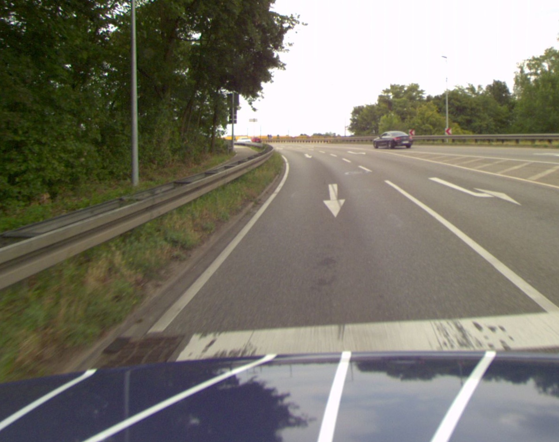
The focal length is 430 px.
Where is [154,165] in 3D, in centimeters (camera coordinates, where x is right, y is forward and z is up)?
(-447, 1661, 214)

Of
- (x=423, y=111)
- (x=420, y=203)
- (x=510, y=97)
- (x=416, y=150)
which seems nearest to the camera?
(x=420, y=203)

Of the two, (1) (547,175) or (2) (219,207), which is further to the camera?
(1) (547,175)

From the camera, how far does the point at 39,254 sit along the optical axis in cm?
396

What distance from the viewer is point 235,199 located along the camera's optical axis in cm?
937

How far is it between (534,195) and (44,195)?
1051cm

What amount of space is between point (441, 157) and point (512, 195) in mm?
12260

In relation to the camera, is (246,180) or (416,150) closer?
(246,180)

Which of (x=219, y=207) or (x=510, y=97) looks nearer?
(x=219, y=207)

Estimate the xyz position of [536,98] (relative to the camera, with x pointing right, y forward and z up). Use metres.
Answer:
(38.64, 56.50, 17.75)

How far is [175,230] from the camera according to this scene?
6.47 m

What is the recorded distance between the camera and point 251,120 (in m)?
49.1

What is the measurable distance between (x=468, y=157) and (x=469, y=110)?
4144cm

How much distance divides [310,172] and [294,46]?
5.70 m

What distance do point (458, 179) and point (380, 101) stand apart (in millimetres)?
52210

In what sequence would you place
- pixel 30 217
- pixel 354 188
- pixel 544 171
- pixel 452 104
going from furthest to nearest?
pixel 452 104 → pixel 544 171 → pixel 354 188 → pixel 30 217

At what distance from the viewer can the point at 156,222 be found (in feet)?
20.2

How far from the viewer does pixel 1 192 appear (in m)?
8.64

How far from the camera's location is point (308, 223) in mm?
8042

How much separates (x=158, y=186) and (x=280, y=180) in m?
4.42

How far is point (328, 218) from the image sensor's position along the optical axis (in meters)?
8.29

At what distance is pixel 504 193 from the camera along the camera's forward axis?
924 centimetres

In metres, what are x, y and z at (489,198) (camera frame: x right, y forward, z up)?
(4.61, 8.77, 0.44)
